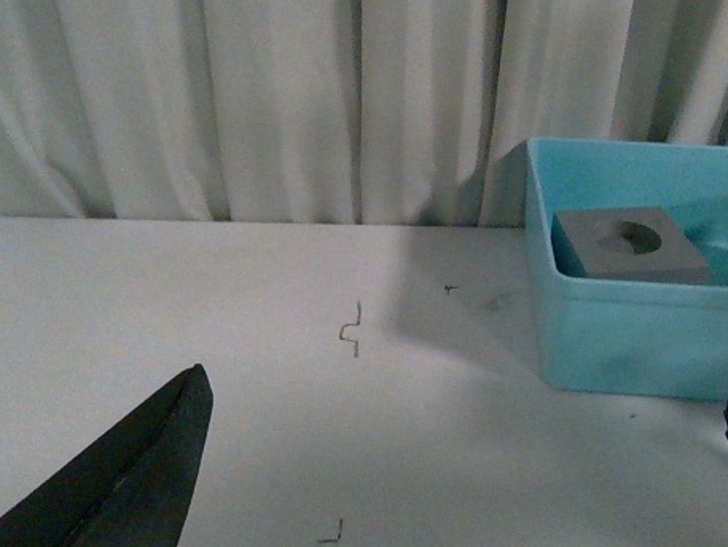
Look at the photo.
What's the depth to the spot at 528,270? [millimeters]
584
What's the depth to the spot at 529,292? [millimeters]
558
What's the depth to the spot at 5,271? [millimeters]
603
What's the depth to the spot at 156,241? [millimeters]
642
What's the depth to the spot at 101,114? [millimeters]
594
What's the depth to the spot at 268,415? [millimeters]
454
